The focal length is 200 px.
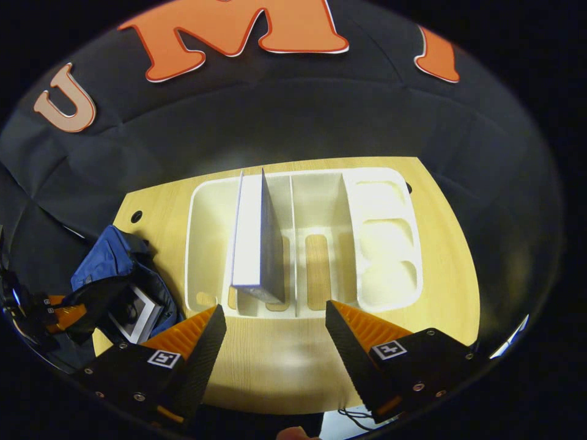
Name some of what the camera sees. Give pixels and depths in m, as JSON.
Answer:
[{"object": "white bookshelf", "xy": [380, 244], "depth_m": 0.254}, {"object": "wooden table", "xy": [271, 361], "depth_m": 0.273}, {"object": "schoolbag", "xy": [109, 260], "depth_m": 0.319}]

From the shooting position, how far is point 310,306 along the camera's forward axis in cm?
33.3

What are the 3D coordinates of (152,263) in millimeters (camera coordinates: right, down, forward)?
(-366, 131, 408)

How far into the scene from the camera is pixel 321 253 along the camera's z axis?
15.53 inches

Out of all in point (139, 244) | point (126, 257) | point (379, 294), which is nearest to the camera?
point (379, 294)

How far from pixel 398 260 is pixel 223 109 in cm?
43.6

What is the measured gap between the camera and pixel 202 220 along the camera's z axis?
0.32m

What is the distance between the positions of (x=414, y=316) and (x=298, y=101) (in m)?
0.55

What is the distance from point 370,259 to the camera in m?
0.24

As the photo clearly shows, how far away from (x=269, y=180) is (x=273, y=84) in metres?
0.22

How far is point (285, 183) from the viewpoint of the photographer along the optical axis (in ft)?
1.00

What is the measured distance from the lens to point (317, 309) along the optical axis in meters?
0.33

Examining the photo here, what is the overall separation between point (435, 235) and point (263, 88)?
0.53 meters

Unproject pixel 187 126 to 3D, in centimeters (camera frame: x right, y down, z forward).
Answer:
(-23.1, -24.6, 35.1)

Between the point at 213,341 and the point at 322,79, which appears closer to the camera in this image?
the point at 213,341

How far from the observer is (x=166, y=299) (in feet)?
1.09

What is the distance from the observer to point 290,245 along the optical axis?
1.329 feet
